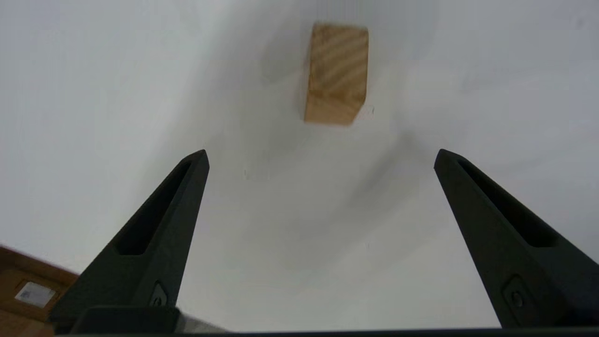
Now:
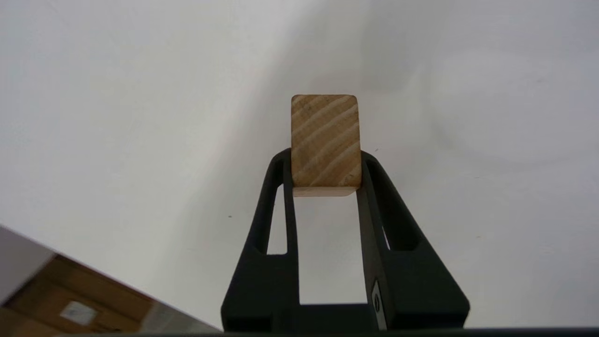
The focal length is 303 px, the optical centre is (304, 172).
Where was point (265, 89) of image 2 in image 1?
[238, 12]
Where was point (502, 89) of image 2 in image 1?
[545, 24]
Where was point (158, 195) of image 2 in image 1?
[100, 157]
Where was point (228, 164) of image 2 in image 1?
[190, 117]
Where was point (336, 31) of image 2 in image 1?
out of view
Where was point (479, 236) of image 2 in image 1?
hidden
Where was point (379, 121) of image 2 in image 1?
[387, 64]
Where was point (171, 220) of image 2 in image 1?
[121, 189]
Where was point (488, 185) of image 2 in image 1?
[506, 148]
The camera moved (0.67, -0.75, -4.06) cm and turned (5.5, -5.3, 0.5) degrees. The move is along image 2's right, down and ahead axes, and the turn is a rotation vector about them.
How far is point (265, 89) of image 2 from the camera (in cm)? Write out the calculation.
Same point in image 1: (238, 12)
Lens distortion: small
Without the rotation = (238, 12) rotated by (-5.5, 5.3, -0.5) degrees = (268, 50)
Parallax in y = 50 - 89 = -39 px
Pixels from centre = 50 - 172 = -122 px
Depth = (focal length * move down - pixels from centre * move ahead) / parallax = (303 * (-0.75) - (-122) * (-4.06)) / (-39) = (-227.25 - 495.32) / (-39) = -722.57 / (-39) = 18.5 cm
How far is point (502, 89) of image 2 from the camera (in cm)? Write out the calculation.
Same point in image 1: (545, 24)
Lens distortion: small
Without the rotation = (545, 24) rotated by (-5.5, 5.3, -0.5) degrees = (581, 46)
Parallax in x = 581 - 502 = 79 px
Pixels from centre = 581 - 304 = 277 px
Depth = (focal length * move right - pixels from centre * move ahead) / parallax = (303 * 0.67 - 277 * (-4.06)) / 79 = (203.01 - (-1124.62)) / 79 = 1327.63 / 79 = 16.8 cm
